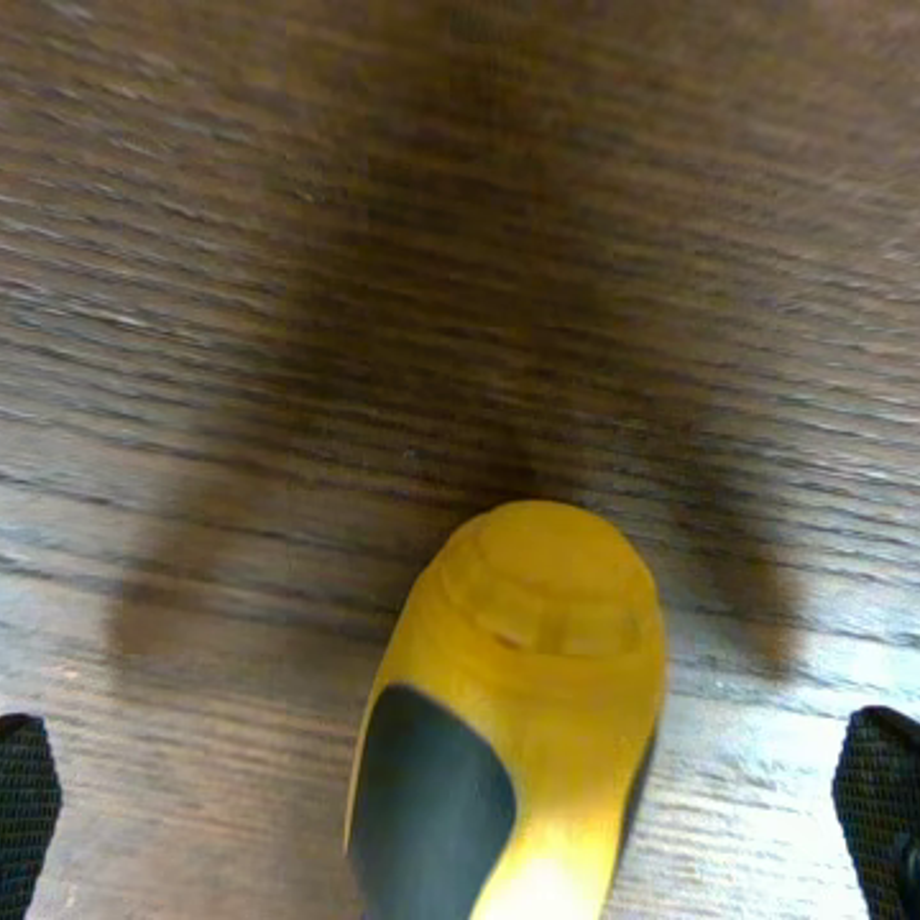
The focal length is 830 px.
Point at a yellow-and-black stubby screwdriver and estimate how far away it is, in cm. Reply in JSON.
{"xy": [520, 678], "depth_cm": 7.2}
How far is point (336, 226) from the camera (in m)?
0.087
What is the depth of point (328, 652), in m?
0.105
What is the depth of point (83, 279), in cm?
8.9
